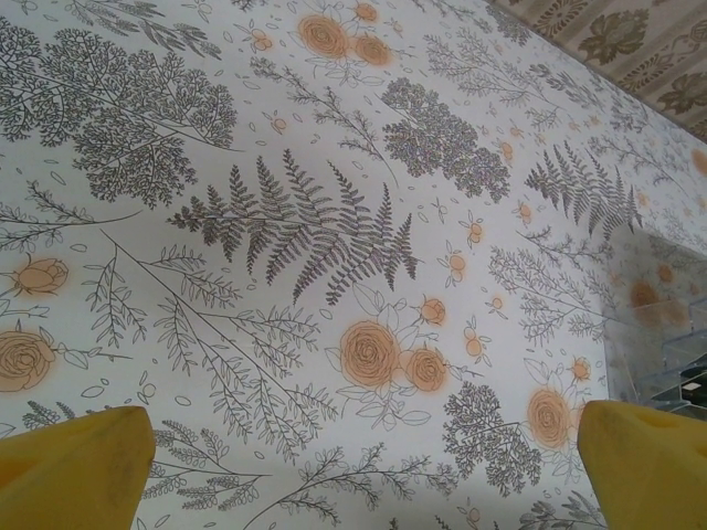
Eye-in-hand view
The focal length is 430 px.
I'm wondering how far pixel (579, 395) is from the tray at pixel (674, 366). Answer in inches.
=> 2.6 in.
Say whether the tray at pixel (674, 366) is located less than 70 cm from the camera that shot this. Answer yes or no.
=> Yes.
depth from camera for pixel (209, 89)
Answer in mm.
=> 271 mm.
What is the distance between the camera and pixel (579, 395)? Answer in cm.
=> 32.5 cm.
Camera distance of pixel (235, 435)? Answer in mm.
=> 217 mm.
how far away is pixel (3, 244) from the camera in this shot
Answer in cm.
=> 20.0 cm.
